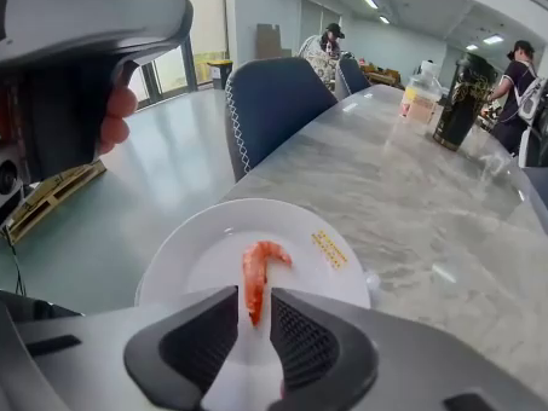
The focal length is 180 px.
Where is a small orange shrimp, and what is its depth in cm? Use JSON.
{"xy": [258, 270], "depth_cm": 12.2}
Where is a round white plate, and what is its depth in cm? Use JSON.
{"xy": [188, 275], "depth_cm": 12.9}
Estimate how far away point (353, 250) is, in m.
0.133
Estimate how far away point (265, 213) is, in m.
0.154
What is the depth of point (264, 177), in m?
0.201
